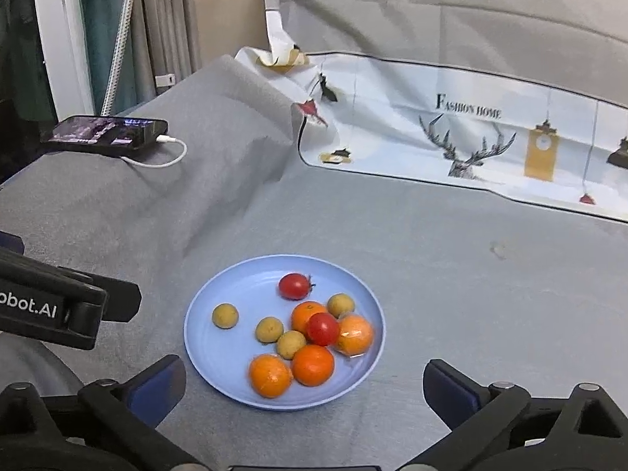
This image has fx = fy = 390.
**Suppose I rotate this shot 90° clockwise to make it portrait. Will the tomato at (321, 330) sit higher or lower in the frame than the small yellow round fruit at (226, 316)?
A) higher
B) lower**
B

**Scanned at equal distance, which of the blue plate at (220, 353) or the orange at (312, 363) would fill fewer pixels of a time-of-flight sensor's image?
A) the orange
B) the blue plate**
A

